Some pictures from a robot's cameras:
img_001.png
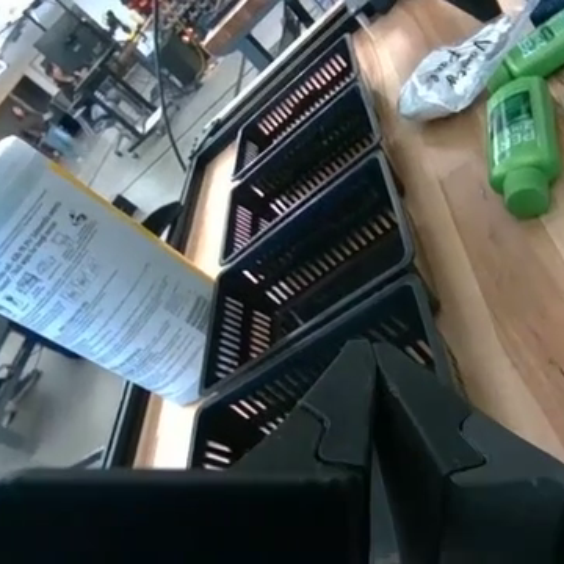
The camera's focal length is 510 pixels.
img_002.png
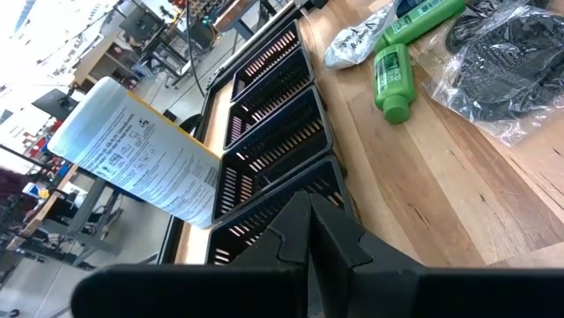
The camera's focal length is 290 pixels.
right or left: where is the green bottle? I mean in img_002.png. right
